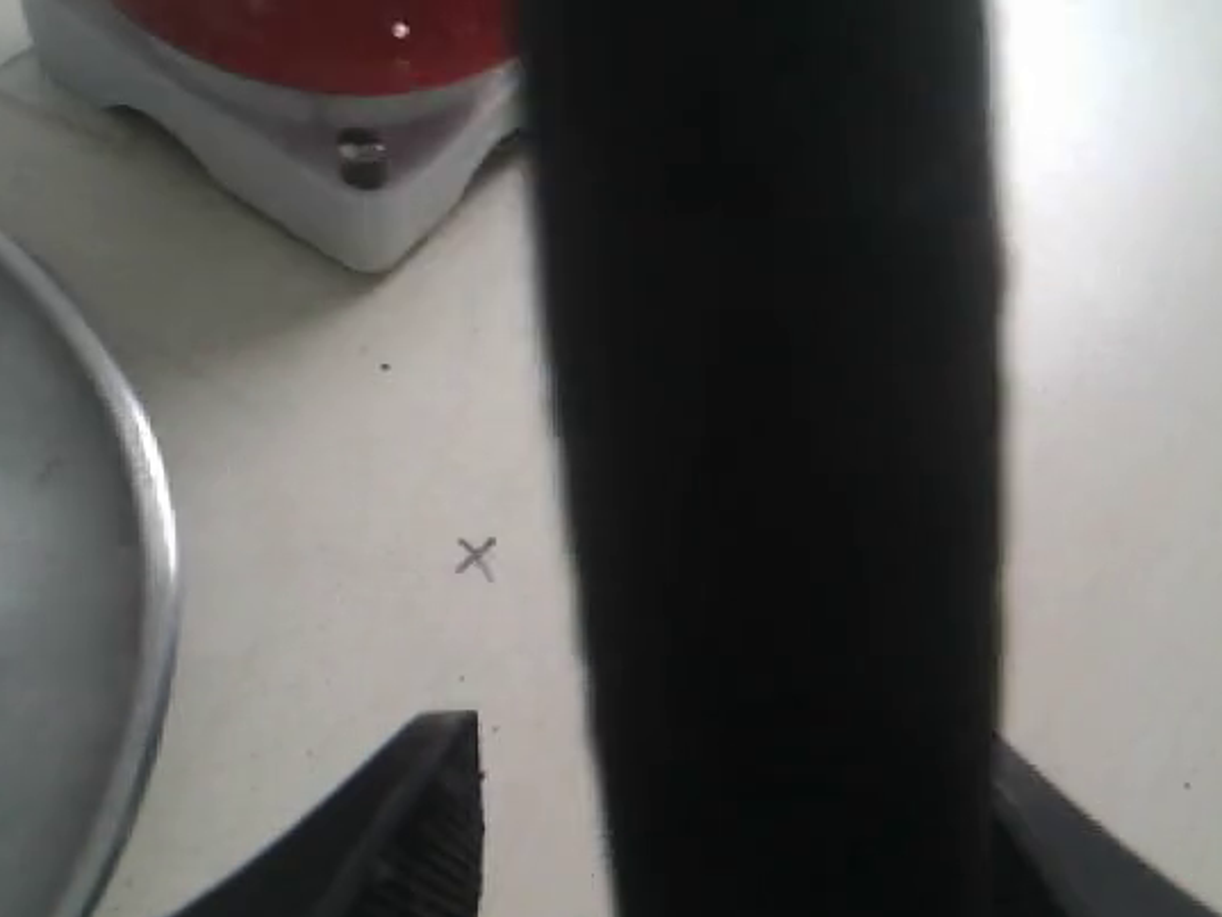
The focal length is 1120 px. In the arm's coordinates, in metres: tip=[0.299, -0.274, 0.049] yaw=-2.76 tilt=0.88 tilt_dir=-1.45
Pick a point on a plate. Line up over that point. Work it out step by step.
Plate: pixel (76, 608)
Going straight down, the gripper lands at: (566, 895)
Gap right in the picture ≈ -0.080 m
Gap up in the picture ≈ 0.037 m
Picture right, in the arm's axes = (cos(yaw), sin(yaw)) = (cos(-2.76), sin(-2.76)) = (-0.928, -0.372)
Picture up, in the arm's axes = (-sin(yaw), cos(yaw)) = (0.372, -0.928)
Move = gap right * picture right + gap up * picture up = -0.080 * (-0.928, -0.372) + 0.037 * (0.372, -0.928) = (0.088, -0.005) m
New position = tip + move = (0.299, -0.274) + (0.088, -0.005) = (0.387, -0.279) m
Distance to move = sqrt(0.088^2 + (-0.005)^2) = 0.088 m
Lined up before moving (within 0.02 m)? 0.088 >= 0.02, so no
